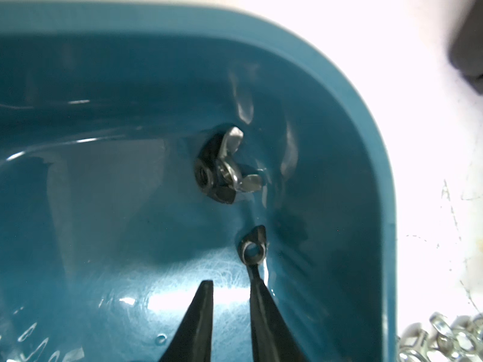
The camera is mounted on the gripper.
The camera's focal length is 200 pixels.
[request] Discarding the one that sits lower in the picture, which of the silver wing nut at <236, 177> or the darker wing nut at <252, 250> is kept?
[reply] the silver wing nut
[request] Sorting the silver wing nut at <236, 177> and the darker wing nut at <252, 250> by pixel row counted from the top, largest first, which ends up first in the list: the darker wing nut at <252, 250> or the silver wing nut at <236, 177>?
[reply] the darker wing nut
